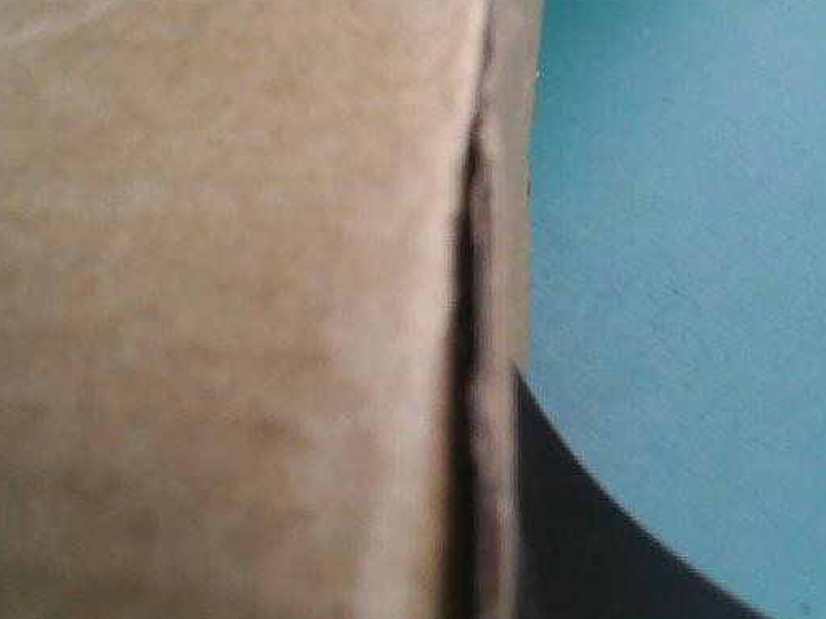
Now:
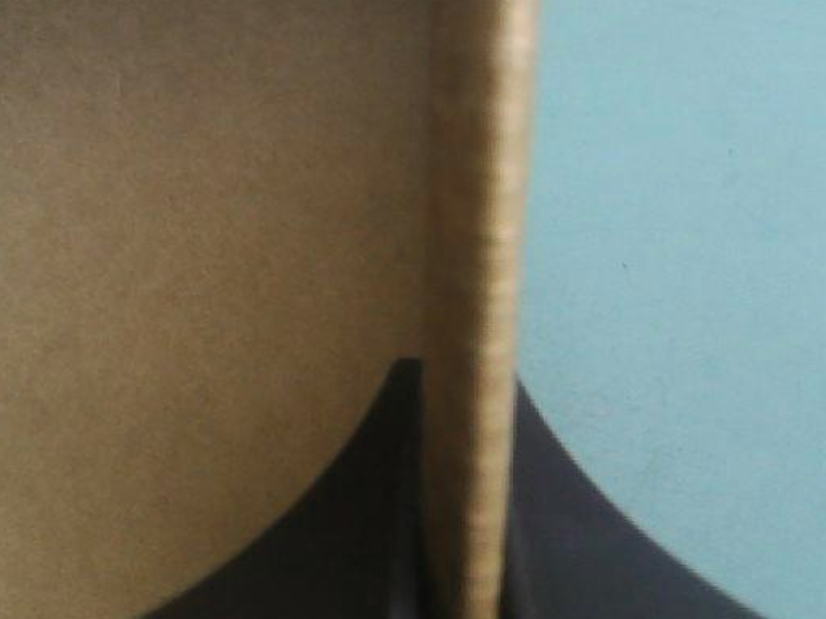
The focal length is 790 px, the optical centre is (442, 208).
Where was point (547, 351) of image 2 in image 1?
out of view
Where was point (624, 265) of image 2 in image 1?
out of view
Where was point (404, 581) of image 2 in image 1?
on the gripper
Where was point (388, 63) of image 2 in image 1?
out of view
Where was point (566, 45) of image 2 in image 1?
out of view
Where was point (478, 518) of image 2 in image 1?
moved
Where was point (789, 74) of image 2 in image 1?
out of view
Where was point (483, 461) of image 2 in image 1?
moved
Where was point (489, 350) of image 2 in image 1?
moved
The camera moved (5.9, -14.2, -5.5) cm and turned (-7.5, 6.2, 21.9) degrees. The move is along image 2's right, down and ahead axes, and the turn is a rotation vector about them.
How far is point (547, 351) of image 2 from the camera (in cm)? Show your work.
Same point in image 1: out of view, so can't triangulate
Depth by eye: about 38.8 cm
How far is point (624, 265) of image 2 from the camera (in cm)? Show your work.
Same point in image 1: out of view, so can't triangulate
Depth by eye: about 40.4 cm
